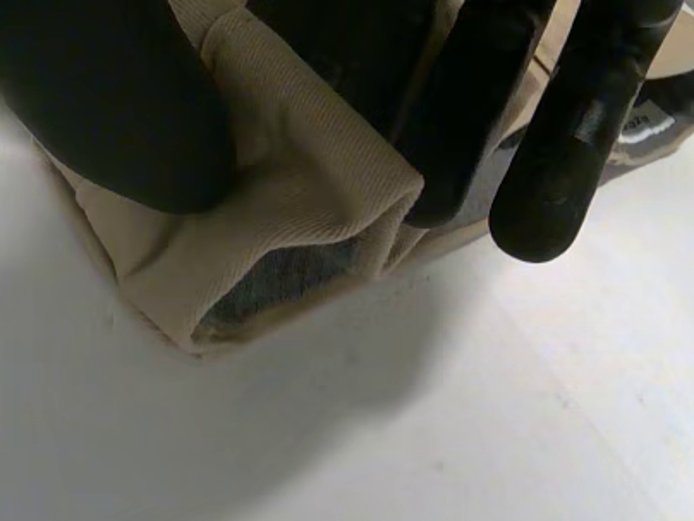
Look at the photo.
Estimate the distance from the camera to the spot at x=306, y=379. [millimetres] Roughly is fine.
Answer: 138
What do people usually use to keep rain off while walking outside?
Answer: An umbrella
What distance is the cloth at x=299, y=177 from the camera at? [millimetres] Roughly is fine.
Answer: 103
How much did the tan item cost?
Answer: Can't tell from the photo
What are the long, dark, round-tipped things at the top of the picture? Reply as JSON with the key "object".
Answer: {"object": "gripper fingers"}
The spot at x=57, y=24 or the spot at x=359, y=174: which one is nearer the camera?
Answer: spot at x=57, y=24
Depth-wise, which is further back, the spot at x=81, y=370 or the spot at x=354, y=415?
Answer: spot at x=354, y=415
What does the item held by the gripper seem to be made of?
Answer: Ribbed or twill fabric
